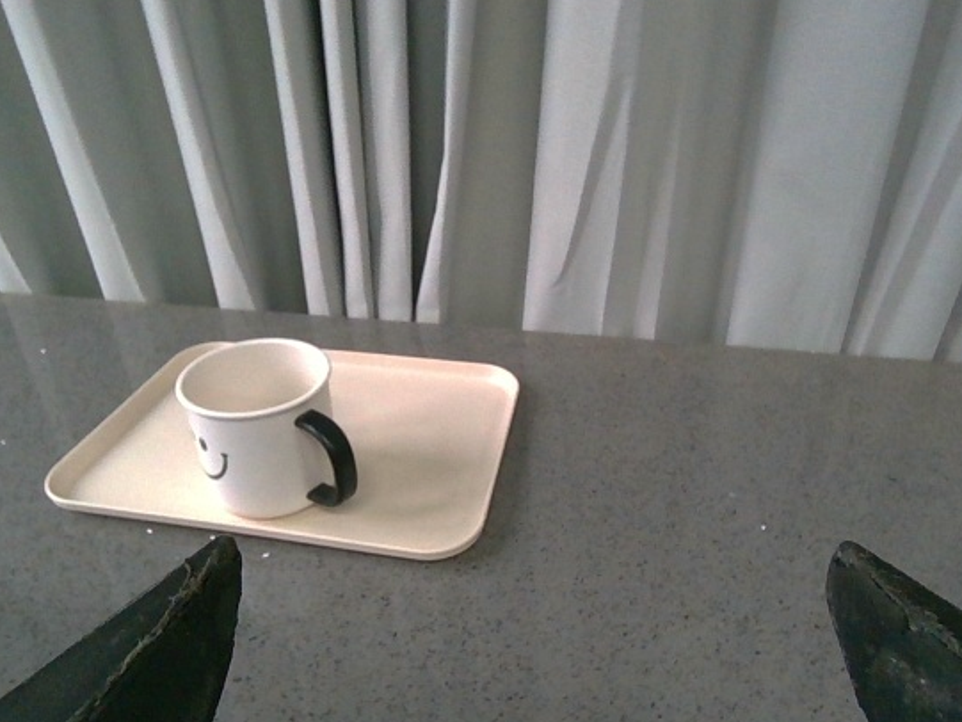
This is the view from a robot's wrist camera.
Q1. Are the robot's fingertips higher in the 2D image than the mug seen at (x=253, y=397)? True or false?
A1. False.

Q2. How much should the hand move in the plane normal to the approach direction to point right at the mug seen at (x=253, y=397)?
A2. 16.6 cm left; 17.5 cm down.

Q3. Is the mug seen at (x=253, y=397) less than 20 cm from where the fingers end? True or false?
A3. False.

